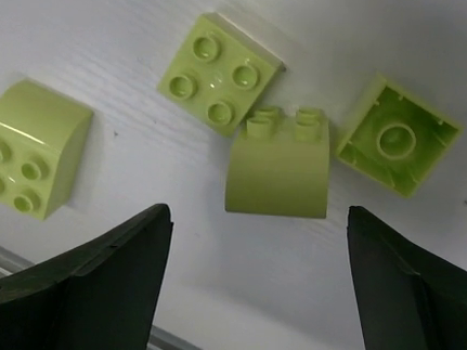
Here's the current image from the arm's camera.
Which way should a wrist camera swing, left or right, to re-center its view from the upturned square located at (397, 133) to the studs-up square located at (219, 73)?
Left
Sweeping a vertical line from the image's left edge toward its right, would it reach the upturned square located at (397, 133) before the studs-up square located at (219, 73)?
No
